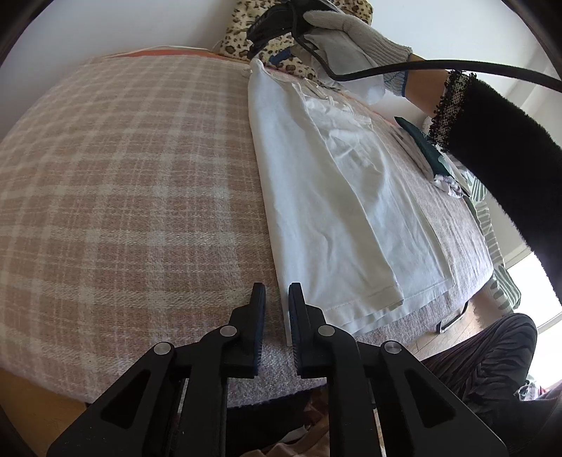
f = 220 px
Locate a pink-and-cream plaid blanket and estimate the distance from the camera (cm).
(123, 197), 12.7 centimetres
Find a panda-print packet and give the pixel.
I can't answer that: there isn't a panda-print packet in the photo.
